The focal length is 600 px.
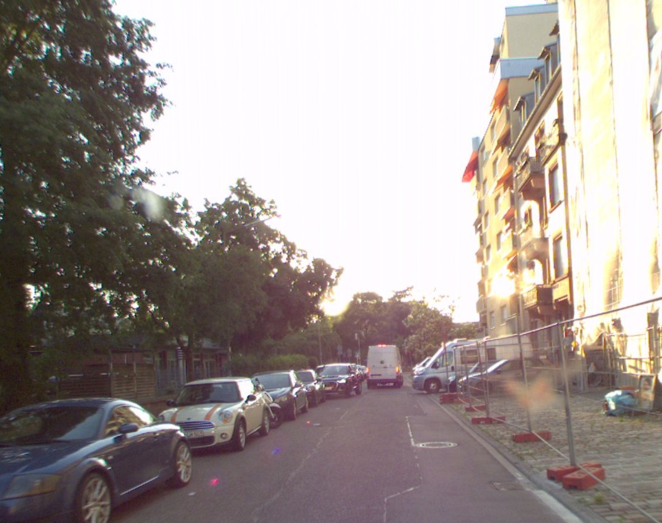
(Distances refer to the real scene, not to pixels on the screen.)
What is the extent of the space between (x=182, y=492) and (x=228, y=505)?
145 cm

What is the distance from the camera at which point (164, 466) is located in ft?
24.5

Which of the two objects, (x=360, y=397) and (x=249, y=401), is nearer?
(x=249, y=401)

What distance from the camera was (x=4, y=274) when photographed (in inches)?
578

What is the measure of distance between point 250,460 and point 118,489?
12.6 feet

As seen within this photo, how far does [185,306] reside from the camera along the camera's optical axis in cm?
2393

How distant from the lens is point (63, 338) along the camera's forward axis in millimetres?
14934

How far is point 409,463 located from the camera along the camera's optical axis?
354 inches

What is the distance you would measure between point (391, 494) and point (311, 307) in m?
30.5

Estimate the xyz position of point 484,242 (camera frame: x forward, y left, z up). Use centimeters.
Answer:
(5222, -1341, 155)

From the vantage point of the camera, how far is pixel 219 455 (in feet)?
36.2

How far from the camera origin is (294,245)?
133ft

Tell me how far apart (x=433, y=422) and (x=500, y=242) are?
32.9 m

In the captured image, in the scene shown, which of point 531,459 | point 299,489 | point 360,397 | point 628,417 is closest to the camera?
point 299,489

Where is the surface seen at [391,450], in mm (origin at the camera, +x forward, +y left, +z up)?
(10390, -1090, -3345)

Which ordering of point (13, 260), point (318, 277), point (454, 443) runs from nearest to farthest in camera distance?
1. point (454, 443)
2. point (13, 260)
3. point (318, 277)

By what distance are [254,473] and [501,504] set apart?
13.2 feet

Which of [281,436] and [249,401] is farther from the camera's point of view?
[281,436]

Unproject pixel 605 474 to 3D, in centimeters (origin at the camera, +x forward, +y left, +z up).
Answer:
(707, -350, -265)

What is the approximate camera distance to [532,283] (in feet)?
120

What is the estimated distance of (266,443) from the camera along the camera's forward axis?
12.3 metres

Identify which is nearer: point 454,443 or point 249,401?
point 454,443

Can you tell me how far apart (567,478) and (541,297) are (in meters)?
25.5
